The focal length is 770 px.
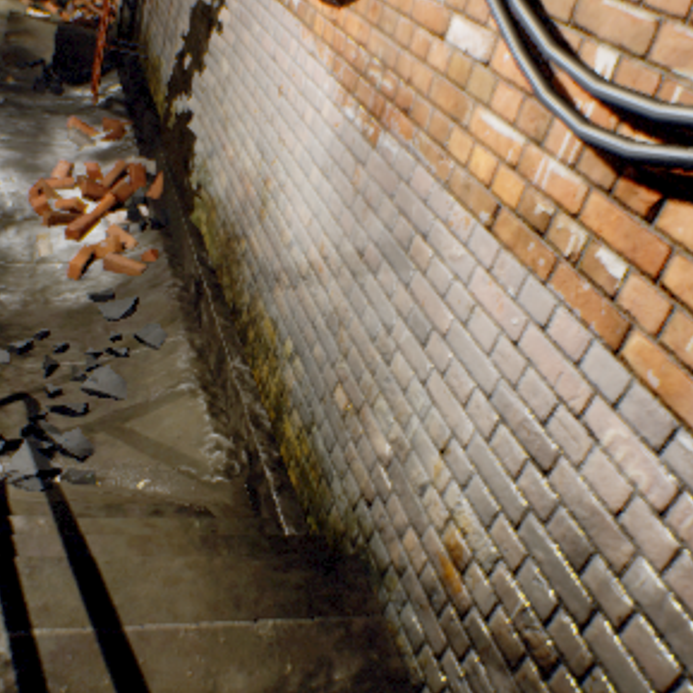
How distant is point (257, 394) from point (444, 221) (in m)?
1.81

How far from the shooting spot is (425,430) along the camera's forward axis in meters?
2.46

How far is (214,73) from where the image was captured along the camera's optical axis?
547 cm

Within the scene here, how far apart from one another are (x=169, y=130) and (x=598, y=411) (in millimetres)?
5694

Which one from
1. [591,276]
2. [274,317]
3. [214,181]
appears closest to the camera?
[591,276]

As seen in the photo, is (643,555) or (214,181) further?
(214,181)

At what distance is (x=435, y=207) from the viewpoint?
2.52 m

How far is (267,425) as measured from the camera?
3765 millimetres

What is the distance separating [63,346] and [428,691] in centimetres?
318

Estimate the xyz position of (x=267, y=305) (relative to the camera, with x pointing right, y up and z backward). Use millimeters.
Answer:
(-423, 207, -3984)

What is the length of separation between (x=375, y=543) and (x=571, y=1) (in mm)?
1773

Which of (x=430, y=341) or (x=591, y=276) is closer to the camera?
(x=591, y=276)

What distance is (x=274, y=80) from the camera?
13.7 ft

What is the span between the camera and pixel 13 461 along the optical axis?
371 cm

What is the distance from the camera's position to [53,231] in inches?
232

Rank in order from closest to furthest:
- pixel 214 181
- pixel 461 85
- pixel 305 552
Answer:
pixel 461 85 < pixel 305 552 < pixel 214 181

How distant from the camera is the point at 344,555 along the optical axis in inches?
110

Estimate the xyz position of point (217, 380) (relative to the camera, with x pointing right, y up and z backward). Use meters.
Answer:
(-0.75, -0.20, -4.33)

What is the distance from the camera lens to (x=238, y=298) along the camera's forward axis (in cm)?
447

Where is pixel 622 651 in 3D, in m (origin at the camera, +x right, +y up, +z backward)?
(0.59, -0.65, -1.66)

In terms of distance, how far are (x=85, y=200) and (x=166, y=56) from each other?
1816 millimetres

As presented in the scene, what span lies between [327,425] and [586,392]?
150 centimetres

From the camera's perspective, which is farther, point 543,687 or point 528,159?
point 528,159
